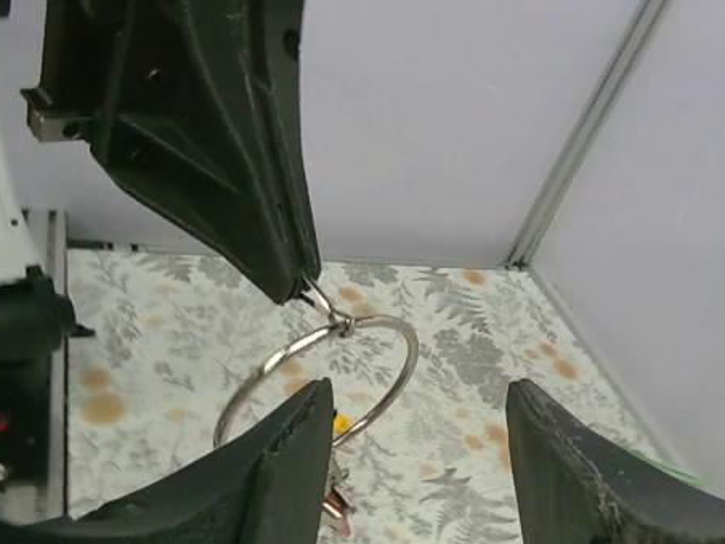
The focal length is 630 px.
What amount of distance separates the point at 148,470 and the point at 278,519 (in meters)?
0.54

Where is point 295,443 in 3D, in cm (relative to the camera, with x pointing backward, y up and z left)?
(-10.7, -2.9, 1.1)

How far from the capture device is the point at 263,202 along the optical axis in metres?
0.20

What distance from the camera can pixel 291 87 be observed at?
0.701ft

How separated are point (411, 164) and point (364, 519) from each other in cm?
53.4

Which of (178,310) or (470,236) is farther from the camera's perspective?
(470,236)

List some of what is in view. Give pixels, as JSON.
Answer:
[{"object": "yellow tag", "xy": [340, 426]}]

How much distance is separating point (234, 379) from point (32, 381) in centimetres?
19.4

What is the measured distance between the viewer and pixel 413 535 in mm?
600

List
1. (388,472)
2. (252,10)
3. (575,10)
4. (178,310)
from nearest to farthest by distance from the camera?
(252,10) → (388,472) → (178,310) → (575,10)

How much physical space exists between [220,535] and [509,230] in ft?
3.49

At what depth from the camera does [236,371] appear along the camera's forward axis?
2.324ft

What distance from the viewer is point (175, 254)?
2.759ft

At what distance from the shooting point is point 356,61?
2.697 feet

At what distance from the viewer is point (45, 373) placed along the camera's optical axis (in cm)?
59.7

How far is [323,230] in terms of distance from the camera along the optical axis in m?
0.98

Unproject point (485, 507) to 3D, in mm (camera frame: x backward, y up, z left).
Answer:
(-650, -253, -131)

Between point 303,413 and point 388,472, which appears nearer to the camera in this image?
point 303,413
